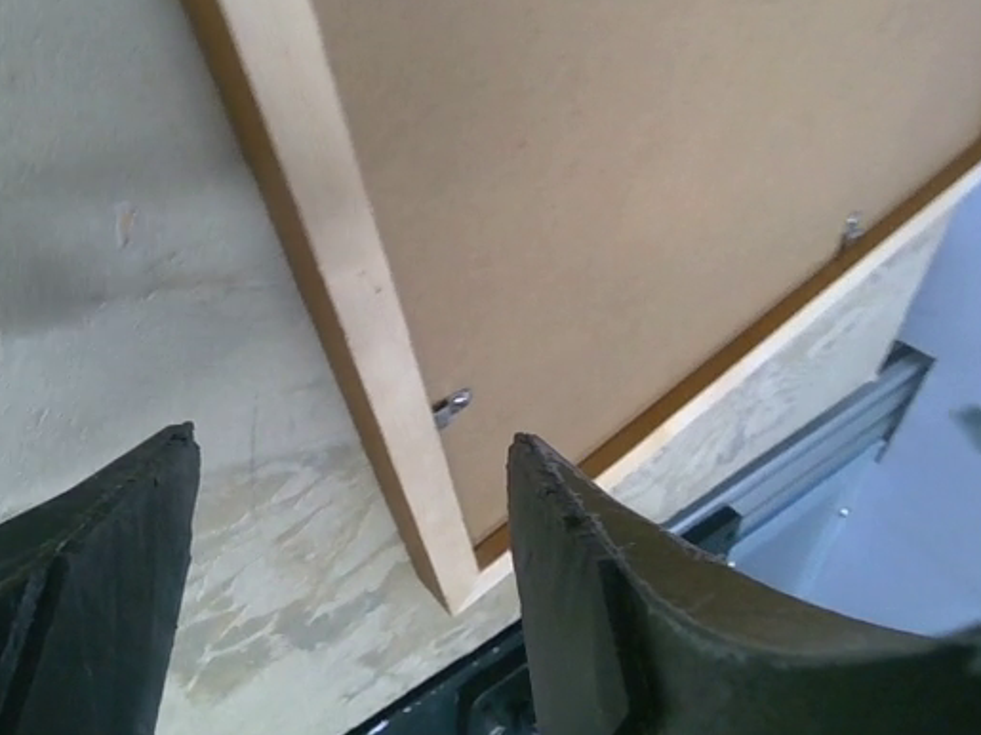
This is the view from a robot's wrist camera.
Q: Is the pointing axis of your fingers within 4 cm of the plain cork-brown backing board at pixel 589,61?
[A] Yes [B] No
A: [B]
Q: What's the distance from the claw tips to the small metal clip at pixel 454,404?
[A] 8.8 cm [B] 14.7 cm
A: [A]
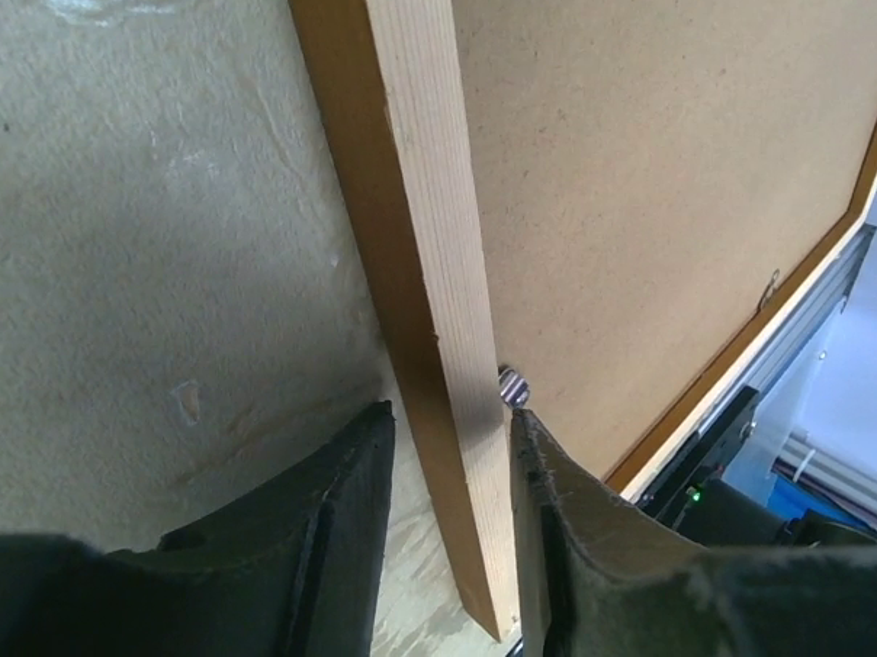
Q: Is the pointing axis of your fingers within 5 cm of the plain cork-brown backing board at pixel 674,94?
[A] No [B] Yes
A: [A]
